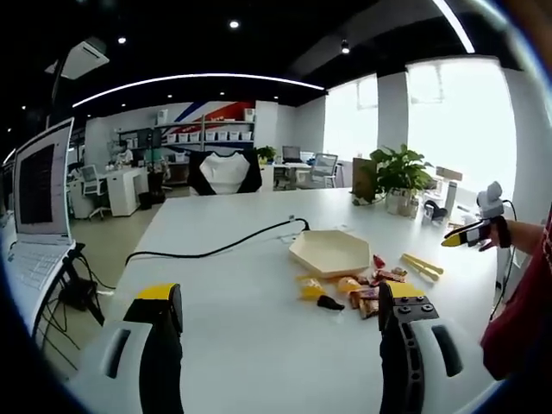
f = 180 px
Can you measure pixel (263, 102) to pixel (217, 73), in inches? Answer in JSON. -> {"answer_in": 82.3}
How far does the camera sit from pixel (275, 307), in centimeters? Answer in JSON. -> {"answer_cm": 28.2}
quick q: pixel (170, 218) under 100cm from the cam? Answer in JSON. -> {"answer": true}
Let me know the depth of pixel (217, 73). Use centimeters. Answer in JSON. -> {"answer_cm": 261.3}
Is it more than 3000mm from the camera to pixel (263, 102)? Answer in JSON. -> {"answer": true}
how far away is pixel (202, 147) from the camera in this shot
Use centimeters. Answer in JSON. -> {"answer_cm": 422.9}
